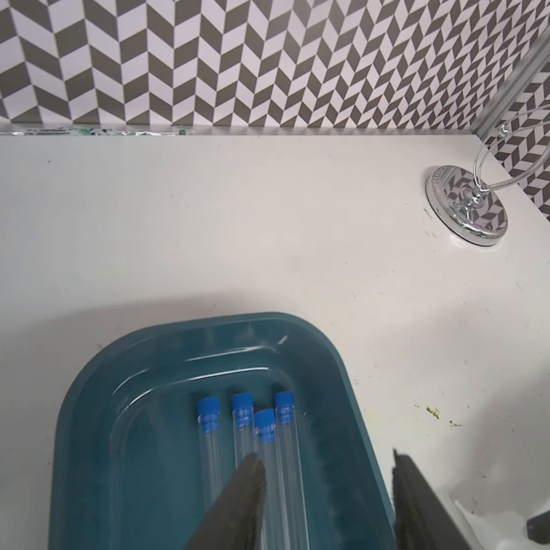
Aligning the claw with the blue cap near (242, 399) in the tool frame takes 5.3 centimeters left and 11.3 centimeters down.
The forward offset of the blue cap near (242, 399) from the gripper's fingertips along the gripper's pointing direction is 12.7 centimeters.
